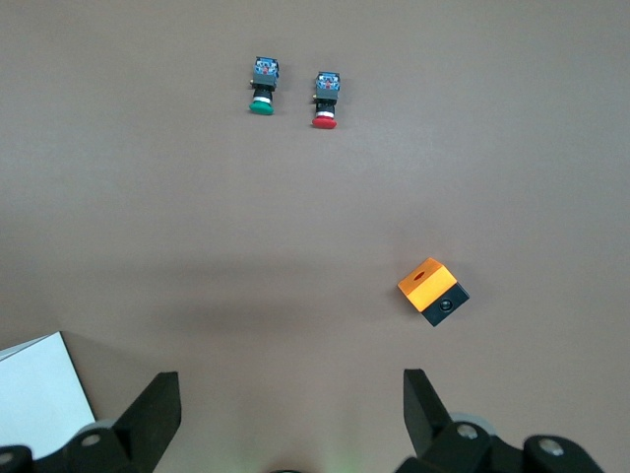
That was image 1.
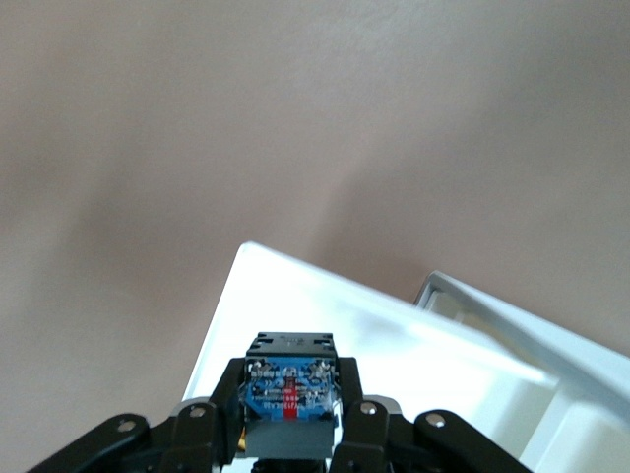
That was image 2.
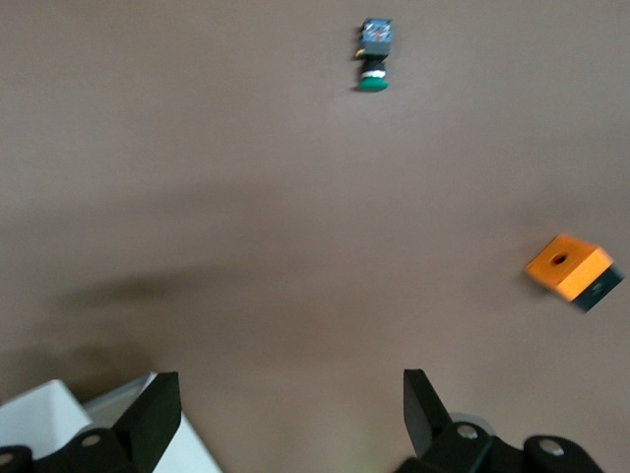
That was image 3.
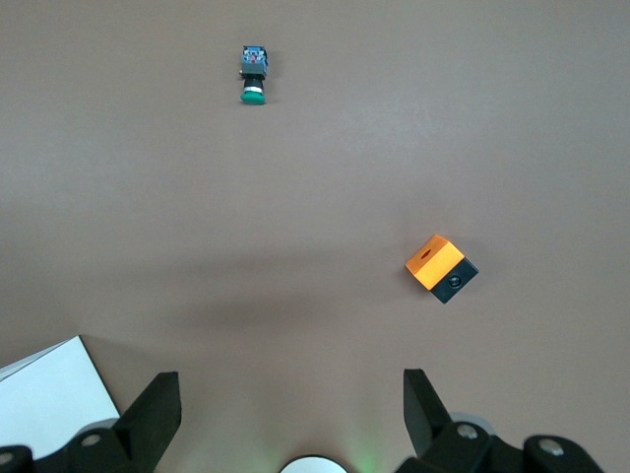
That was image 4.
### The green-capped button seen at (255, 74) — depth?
57.7 centimetres

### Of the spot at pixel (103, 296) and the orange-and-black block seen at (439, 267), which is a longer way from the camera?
the spot at pixel (103, 296)

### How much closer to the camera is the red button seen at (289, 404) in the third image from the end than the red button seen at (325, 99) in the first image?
43.9 centimetres

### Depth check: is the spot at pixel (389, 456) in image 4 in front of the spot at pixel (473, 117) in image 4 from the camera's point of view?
no

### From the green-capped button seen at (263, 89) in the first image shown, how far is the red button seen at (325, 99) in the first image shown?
9.8 centimetres

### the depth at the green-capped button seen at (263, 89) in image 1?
59.0 centimetres

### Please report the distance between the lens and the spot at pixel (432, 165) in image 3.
53.3 centimetres

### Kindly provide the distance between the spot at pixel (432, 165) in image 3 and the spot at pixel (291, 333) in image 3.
32.3 centimetres

